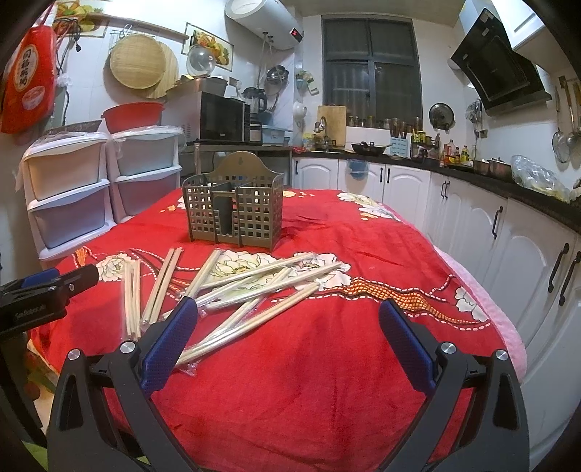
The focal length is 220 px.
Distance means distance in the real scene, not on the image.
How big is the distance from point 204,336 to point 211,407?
0.07 metres

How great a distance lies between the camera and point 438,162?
67.17 inches

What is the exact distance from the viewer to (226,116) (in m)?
1.06

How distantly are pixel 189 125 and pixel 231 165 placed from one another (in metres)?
0.75

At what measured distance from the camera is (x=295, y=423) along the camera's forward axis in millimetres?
114

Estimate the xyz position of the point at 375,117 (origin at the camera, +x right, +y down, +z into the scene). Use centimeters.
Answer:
(95.3, -132.9, 205.2)

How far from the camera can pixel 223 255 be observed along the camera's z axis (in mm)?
340

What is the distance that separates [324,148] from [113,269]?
2191 millimetres

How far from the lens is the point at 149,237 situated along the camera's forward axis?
1.326ft

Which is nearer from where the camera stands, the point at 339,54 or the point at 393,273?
the point at 393,273

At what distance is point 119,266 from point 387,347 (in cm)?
39.9

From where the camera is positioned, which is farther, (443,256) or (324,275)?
(443,256)

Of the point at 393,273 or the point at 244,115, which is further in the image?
the point at 244,115

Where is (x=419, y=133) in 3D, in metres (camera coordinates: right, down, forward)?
(1.345, -1.086, 1.818)

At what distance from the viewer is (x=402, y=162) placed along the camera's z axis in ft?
5.23

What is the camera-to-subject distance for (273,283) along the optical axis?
0.28 metres

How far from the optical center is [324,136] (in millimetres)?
2082
